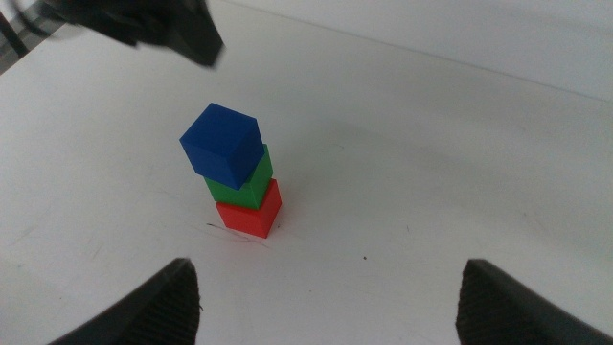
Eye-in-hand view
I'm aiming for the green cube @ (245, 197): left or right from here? The answer is left.
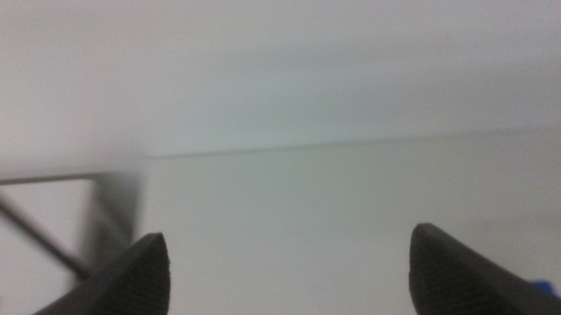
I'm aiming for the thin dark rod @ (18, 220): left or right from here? The answer is left.
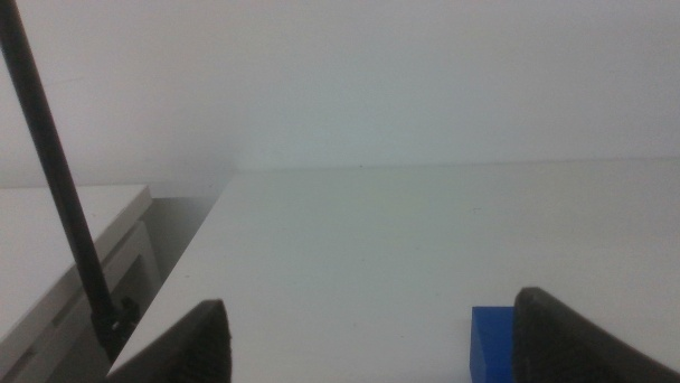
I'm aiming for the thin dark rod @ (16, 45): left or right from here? The answer is left.
